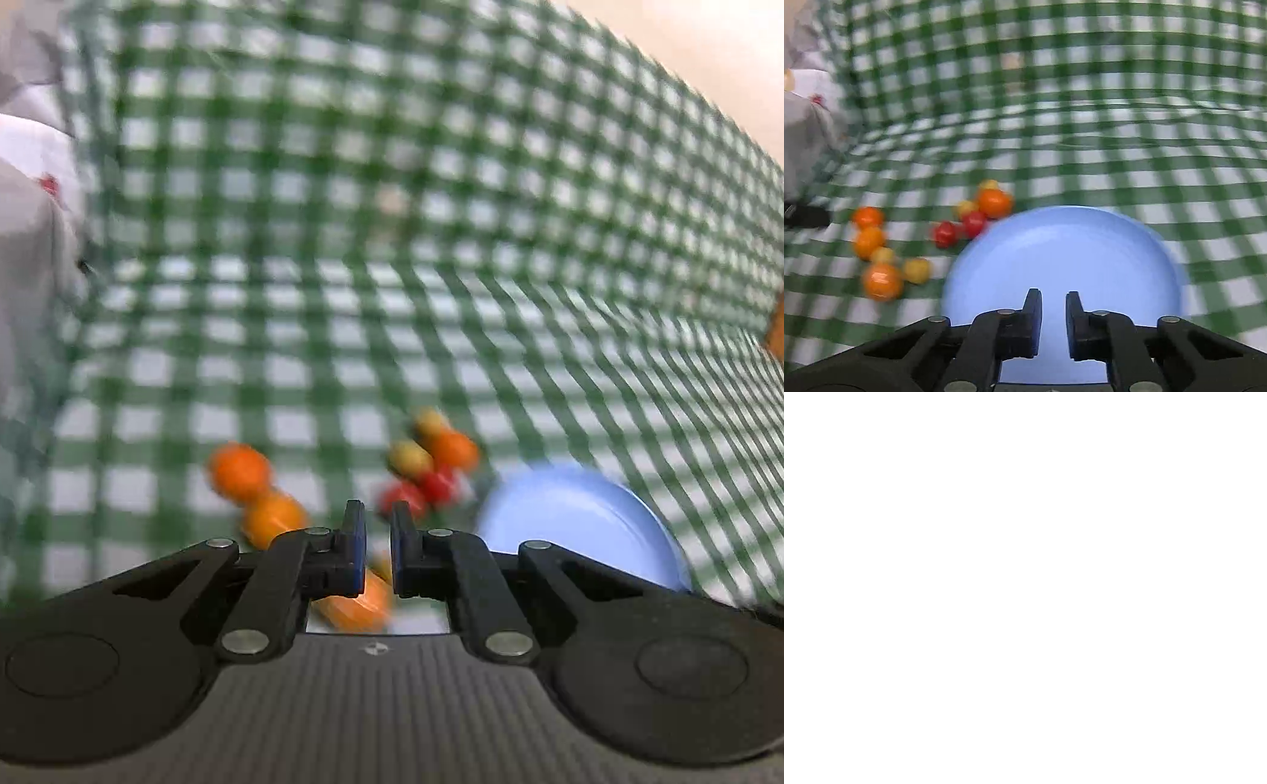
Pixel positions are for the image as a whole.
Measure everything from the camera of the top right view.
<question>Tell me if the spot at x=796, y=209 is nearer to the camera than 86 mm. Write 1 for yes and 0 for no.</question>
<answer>0</answer>
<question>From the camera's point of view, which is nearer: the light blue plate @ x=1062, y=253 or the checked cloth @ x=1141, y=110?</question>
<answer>The light blue plate.</answer>
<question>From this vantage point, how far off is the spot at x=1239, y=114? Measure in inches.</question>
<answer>Around 17.7 in.</answer>
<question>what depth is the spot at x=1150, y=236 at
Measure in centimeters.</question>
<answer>Around 28.1 cm.</answer>
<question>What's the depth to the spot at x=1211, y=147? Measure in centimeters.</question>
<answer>Around 40.8 cm.</answer>
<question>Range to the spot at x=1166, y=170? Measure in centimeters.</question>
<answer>Around 38.1 cm.</answer>
